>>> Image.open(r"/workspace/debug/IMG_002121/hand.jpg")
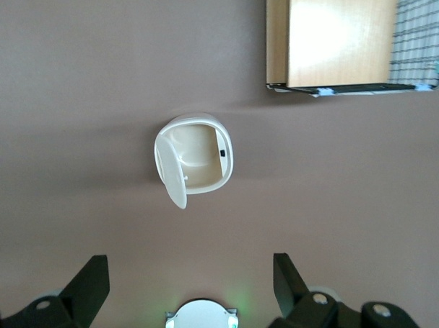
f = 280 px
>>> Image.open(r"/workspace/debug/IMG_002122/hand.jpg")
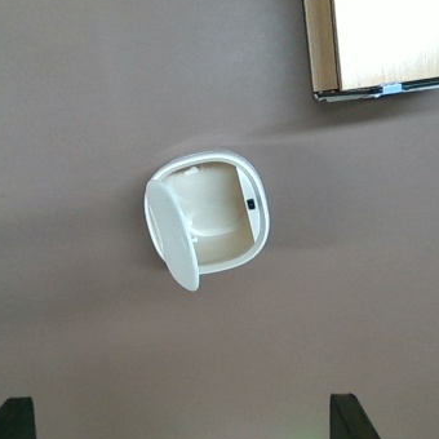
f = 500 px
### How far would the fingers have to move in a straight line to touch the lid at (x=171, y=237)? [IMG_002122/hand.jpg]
15.6 inches

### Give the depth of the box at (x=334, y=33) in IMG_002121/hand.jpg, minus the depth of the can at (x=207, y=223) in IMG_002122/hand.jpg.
-6.5 inches

